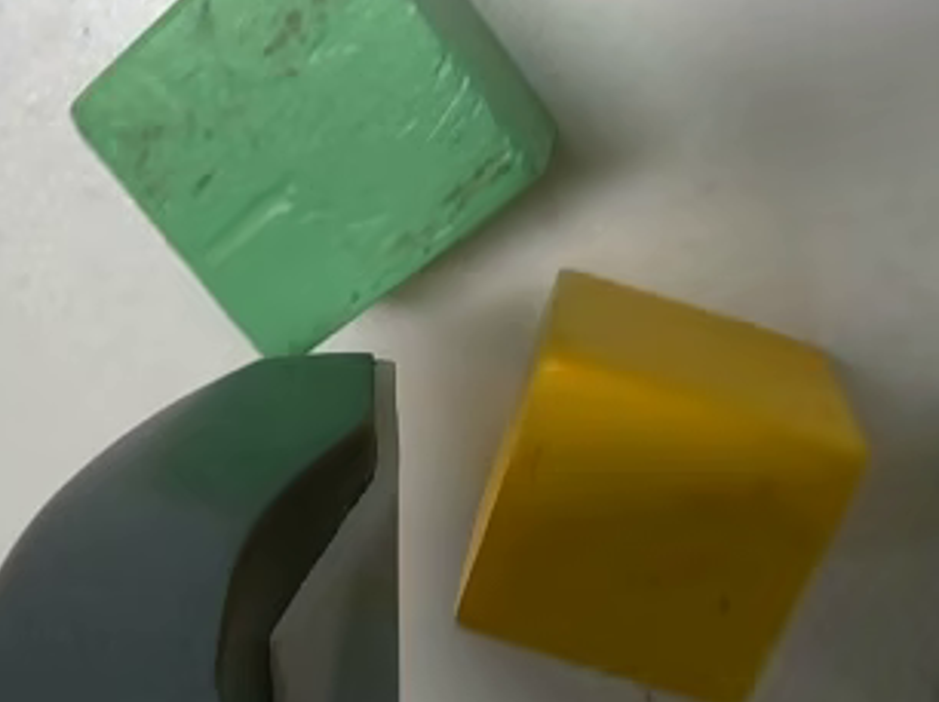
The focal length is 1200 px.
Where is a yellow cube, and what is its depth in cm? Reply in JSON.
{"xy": [658, 531], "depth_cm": 14.2}
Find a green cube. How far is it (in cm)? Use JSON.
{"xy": [311, 108], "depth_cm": 14.0}
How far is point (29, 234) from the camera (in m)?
0.19
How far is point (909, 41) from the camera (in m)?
0.15
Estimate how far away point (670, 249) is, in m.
0.17
